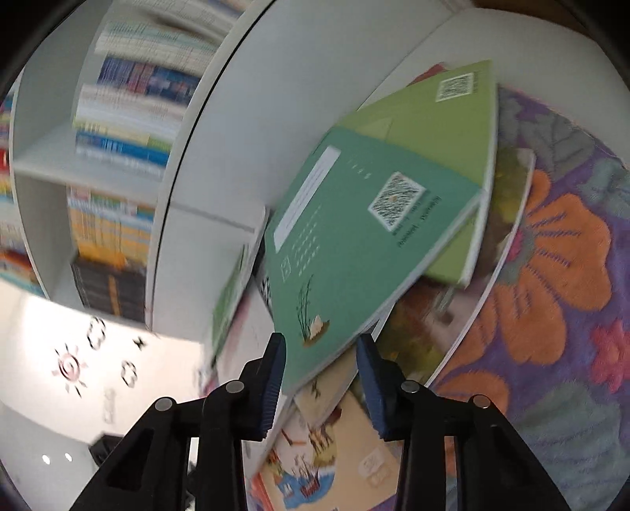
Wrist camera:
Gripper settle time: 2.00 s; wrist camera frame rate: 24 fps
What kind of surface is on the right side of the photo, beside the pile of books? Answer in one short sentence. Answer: It is a purple cloth with a colourful flower pattern.
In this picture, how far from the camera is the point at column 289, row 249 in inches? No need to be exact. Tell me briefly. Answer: Roughly 9 inches from the viewpoint.
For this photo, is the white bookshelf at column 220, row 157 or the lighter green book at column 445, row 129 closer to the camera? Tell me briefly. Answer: The lighter green book.
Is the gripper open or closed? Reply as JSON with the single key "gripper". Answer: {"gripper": "open"}
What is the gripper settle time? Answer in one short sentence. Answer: The gripper settle time is 2.00 s.
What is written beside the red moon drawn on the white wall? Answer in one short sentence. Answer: The red drawing on the wall is a sun, not a moon.
